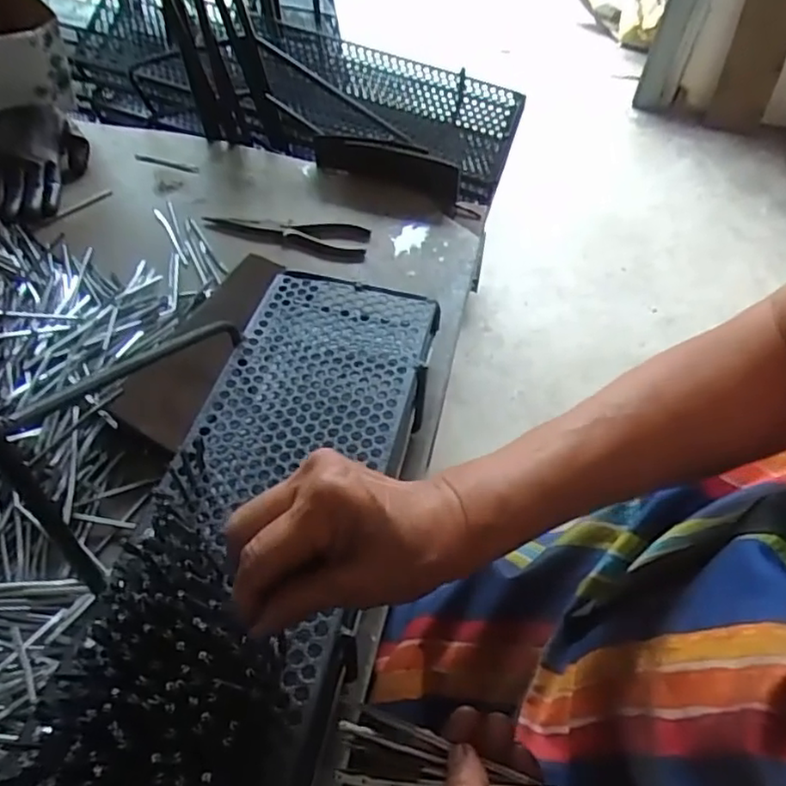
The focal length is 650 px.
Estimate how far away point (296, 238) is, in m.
0.726
